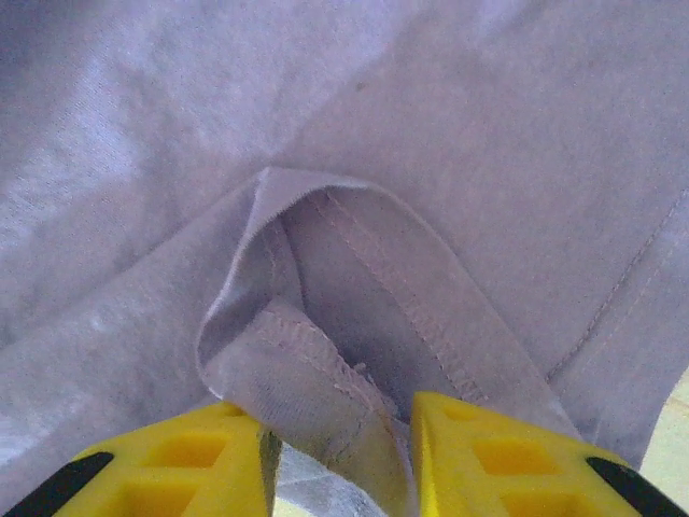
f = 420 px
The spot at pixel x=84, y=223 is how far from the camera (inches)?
4 inches
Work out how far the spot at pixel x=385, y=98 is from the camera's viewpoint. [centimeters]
11 centimeters
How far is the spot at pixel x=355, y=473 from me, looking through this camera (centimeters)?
8 centimeters
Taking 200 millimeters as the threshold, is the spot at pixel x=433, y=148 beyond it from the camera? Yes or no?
no
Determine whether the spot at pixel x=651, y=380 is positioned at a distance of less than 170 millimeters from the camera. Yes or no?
yes
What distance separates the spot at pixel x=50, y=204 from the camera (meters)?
0.11 meters
